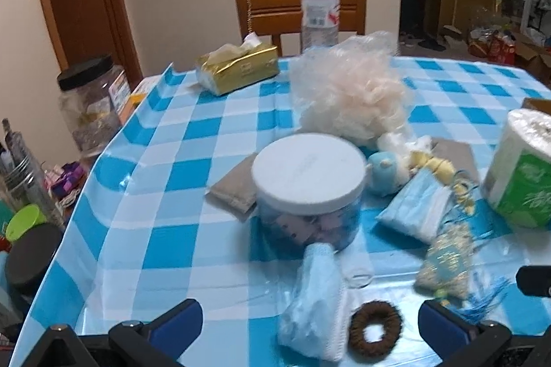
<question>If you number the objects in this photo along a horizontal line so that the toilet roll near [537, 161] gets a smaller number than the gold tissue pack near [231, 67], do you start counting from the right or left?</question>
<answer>Right.</answer>
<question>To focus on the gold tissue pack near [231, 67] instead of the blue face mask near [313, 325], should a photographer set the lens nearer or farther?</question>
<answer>Farther.</answer>
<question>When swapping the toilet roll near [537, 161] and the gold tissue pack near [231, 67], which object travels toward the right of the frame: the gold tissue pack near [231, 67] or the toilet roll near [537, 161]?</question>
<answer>The gold tissue pack.</answer>
